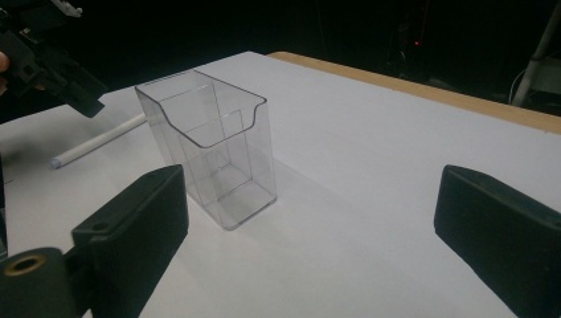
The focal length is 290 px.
**Please tell me the depth of point 461,159 as seen from the camera. Report lengths in centimetres.**
31

**How far back from the lens is point 525,164? Report lengths in centimetres.**
29

**Point 345,28 — depth? Report lengths in centimetres.**
188

